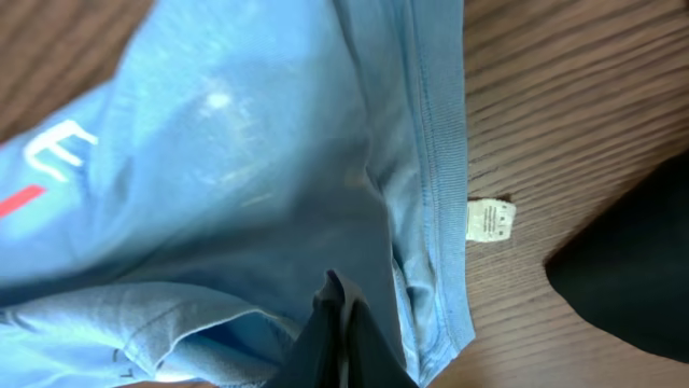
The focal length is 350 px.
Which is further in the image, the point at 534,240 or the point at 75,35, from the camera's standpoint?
the point at 534,240

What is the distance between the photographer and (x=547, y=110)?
149 millimetres

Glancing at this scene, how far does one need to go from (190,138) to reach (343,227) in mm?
85

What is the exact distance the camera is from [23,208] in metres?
0.191

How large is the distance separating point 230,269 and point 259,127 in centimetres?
8.4

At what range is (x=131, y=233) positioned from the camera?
0.640 feet

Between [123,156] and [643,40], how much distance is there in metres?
0.228

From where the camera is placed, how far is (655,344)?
0.666ft

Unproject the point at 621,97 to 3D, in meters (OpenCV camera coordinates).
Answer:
(0.117, -0.039, 0.144)

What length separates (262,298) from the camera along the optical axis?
0.633ft

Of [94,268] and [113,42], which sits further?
[94,268]

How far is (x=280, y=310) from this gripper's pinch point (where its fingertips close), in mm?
107

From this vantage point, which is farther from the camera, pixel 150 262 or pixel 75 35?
pixel 150 262

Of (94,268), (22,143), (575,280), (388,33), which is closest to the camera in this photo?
(388,33)

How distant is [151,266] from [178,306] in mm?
33

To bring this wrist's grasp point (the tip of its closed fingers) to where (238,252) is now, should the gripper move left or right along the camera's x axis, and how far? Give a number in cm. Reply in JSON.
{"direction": "left", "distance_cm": 5.6}

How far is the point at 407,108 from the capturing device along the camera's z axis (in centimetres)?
15.2

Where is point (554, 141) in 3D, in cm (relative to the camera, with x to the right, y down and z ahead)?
(9.7, -2.3, 15.7)

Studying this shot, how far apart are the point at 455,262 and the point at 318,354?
5.84 inches

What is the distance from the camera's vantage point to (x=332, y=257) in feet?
0.584

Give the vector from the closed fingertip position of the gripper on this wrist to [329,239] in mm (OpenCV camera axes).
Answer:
(-5, -11, 82)

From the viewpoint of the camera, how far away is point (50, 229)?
198mm

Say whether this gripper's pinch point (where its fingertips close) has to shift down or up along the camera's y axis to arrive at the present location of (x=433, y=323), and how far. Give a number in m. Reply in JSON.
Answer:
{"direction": "down", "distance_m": 0.046}

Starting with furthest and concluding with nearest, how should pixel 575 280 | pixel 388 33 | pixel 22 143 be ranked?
pixel 575 280 → pixel 22 143 → pixel 388 33

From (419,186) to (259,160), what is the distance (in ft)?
0.255

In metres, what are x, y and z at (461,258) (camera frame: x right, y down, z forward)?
(0.067, 0.036, 0.193)

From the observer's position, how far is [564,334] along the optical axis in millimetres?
225
